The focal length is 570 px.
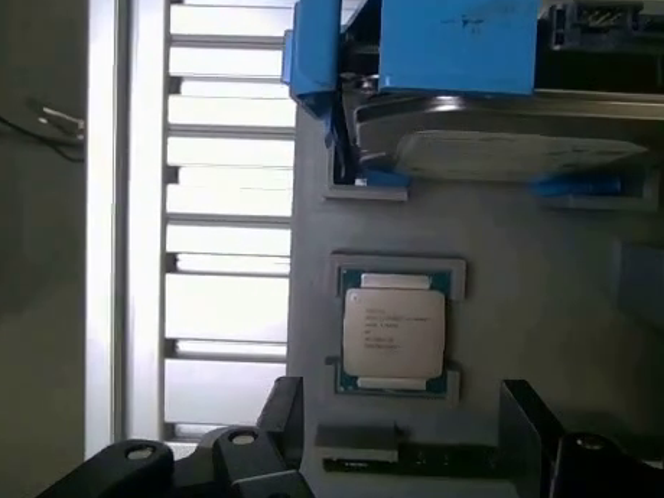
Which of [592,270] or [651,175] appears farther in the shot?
[592,270]

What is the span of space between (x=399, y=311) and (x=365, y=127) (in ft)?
0.417

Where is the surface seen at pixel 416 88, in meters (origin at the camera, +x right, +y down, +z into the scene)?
(0.014, -0.026, 0.092)

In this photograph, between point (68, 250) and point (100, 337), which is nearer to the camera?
point (100, 337)

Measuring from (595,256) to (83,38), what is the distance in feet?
3.508

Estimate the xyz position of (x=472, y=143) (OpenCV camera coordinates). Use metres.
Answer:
(0.035, -0.026, 0.140)

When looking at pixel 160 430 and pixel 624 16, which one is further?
pixel 160 430

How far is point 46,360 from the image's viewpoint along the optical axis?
1130mm

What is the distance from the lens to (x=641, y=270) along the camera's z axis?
0.222m

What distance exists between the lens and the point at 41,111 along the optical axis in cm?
107.1

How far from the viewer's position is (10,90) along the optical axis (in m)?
1.072

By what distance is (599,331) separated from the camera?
0.245 meters

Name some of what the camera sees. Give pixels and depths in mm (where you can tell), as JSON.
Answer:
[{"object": "cpu", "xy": [391, 332], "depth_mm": 237}, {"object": "worktop", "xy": [233, 212], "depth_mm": 259}, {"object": "drive", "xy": [529, 146]}, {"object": "tray", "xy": [543, 299], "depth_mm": 246}]

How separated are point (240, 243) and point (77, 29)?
98.9 centimetres

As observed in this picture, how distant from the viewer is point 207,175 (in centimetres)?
26.0

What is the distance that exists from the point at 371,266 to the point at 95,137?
0.449ft

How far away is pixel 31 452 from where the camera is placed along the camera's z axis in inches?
45.35

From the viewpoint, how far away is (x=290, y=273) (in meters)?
0.252
